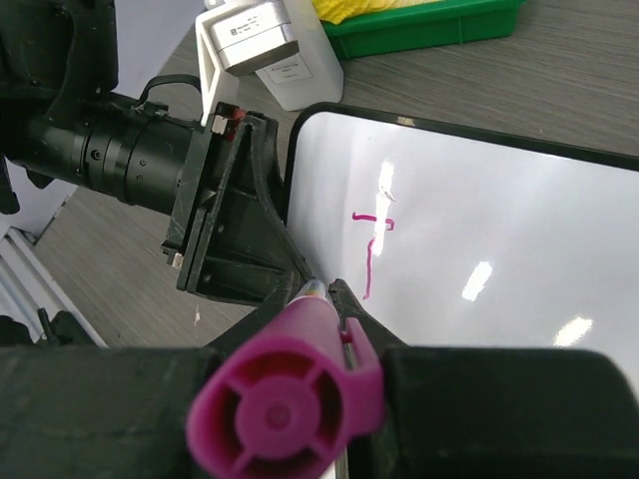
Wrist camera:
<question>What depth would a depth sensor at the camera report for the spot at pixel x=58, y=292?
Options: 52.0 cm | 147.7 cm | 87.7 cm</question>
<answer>52.0 cm</answer>
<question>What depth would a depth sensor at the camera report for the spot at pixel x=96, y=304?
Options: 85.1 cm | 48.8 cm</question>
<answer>48.8 cm</answer>
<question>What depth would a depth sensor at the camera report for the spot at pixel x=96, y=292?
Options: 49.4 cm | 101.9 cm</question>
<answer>49.4 cm</answer>
